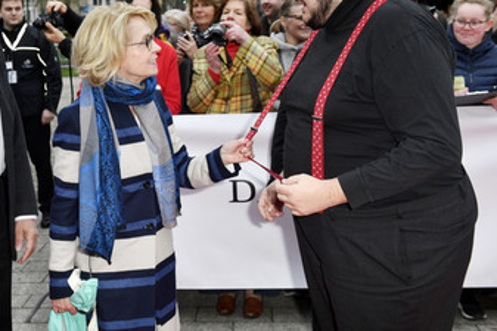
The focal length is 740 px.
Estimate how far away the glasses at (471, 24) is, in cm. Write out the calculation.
Edge pixels: (453, 22), (485, 22)
Real size ≈ 16.8 cm
Apparent size = 485 − 453 = 32 px
Distance = focal length × real size ÷ apparent size = 740 × 16.8 ÷ 32 = 388.5 cm
